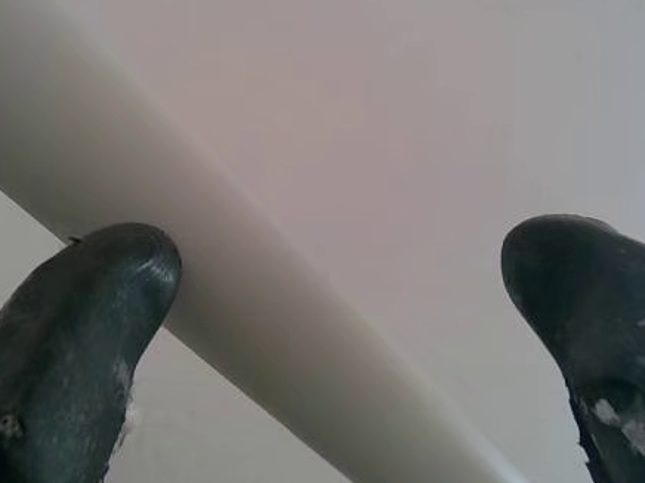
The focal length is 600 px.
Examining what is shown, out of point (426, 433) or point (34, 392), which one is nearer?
point (34, 392)

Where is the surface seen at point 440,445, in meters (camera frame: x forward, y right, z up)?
(0.120, 0.022, -0.039)

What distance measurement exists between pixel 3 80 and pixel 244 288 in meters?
0.049

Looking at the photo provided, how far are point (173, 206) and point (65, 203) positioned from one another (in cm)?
1.8

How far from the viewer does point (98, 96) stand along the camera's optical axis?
0.290ft

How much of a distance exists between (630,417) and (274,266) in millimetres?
57

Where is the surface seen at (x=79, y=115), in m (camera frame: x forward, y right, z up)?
(0.088, -0.037, 0.019)

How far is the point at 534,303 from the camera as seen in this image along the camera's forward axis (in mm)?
95

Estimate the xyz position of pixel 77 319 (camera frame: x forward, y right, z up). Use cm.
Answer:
(6.7, -2.8, -0.9)

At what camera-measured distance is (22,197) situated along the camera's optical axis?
94 mm

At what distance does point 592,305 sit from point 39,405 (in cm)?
6.5

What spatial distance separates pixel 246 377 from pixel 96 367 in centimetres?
4.3

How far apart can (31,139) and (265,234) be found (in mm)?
40

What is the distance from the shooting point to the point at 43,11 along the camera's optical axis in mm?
85

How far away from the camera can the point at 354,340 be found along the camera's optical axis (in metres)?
0.113

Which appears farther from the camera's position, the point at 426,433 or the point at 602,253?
the point at 426,433

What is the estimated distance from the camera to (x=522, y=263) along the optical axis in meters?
0.097

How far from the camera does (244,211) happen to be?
0.102 m

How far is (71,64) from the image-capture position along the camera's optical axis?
0.086m

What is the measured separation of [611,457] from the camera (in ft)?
0.238
